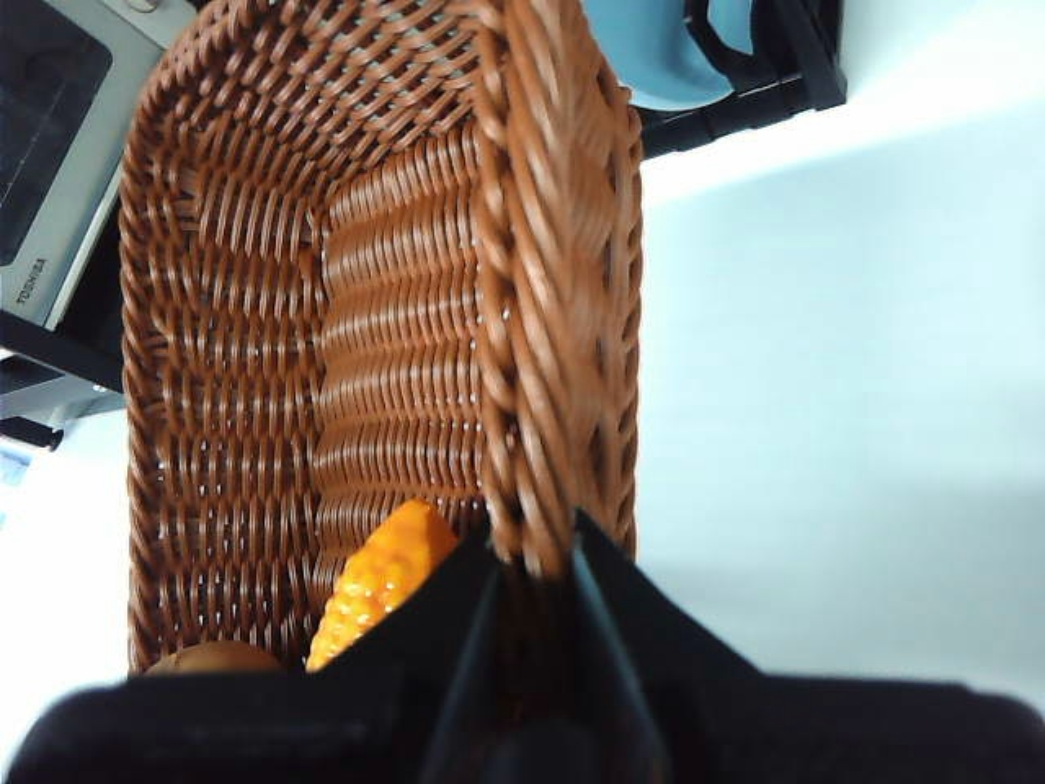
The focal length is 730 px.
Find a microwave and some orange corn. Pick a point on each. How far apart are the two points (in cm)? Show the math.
Microwave: pixel (49, 98), depth ≈ 60.9 cm
Orange corn: pixel (379, 590), depth ≈ 18.7 cm
Offset in the image plane ≈ 46.6 cm
Depth offset = 60.9 − 18.7 = 42.2 cm
Distance = √(offset in the image plane² + depth offset²) = √(46.6² + 42.2²) = 62.9 cm
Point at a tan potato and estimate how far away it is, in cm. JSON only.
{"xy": [204, 659], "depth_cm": 22.0}
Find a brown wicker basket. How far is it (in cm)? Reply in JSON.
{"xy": [394, 263], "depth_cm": 23.3}
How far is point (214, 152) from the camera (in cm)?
24.2
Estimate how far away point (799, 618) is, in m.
0.306
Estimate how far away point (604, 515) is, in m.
0.137
